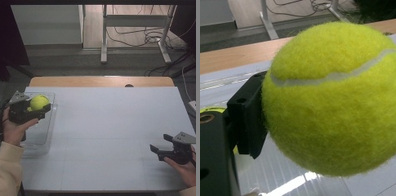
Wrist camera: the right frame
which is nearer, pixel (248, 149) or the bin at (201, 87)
pixel (248, 149)

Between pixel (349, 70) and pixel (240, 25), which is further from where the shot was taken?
pixel (240, 25)

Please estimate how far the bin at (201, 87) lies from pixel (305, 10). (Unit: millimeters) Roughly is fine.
roughly 2028 mm

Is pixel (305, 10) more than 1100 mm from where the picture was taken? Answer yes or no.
yes

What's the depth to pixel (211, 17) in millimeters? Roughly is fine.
roughly 1609 mm

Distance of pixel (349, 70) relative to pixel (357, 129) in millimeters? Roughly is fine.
roughly 21 mm

